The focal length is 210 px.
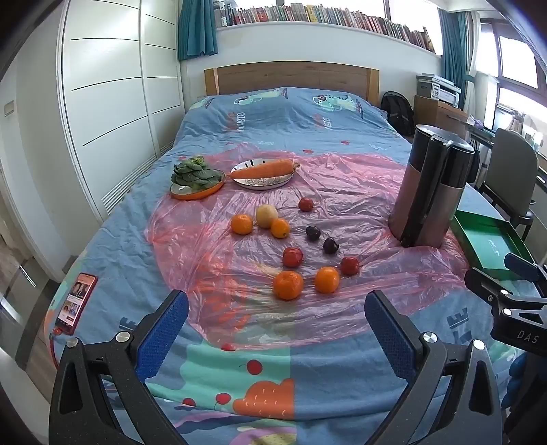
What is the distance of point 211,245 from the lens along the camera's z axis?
0.390 metres

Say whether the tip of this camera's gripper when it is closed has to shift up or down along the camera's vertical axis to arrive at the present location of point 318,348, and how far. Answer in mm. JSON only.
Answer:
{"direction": "down", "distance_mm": 120}

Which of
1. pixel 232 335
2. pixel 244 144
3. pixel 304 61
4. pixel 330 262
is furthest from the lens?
pixel 304 61

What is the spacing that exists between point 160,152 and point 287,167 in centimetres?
124.1

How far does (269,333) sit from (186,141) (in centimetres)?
111.8

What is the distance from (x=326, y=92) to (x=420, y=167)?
134.6 cm

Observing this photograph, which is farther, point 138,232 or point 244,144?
point 244,144

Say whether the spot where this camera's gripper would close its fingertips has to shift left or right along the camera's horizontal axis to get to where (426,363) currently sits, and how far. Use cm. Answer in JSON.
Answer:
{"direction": "right", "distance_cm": 5.3}

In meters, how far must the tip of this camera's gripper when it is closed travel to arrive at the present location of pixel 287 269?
0.228

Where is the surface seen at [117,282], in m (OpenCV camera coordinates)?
(-0.323, 0.104, 0.334)

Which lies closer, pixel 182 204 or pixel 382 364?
pixel 382 364

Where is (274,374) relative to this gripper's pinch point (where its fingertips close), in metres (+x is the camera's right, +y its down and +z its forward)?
(0.000, 0.145, 0.090)

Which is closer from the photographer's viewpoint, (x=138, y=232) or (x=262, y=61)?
(x=138, y=232)

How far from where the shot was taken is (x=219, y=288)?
323 mm

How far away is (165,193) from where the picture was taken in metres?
0.567

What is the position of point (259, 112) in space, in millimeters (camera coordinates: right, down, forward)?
(-94, -736, 1146)

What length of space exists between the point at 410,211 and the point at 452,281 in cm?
16.4

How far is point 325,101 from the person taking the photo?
121.6 centimetres

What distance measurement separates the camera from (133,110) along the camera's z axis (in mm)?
926

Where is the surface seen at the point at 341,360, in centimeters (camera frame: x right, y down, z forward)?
(8.5, 16.4, 22.3)

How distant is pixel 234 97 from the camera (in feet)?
4.156

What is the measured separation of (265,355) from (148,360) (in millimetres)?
210

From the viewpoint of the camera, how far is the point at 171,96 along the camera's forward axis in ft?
4.494

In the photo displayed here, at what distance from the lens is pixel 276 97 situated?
3.810 ft

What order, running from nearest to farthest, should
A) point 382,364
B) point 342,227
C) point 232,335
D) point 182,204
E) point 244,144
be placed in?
point 382,364 → point 232,335 → point 342,227 → point 182,204 → point 244,144

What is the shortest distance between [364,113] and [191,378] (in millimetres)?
1645

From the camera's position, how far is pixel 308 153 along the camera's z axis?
2.491 feet
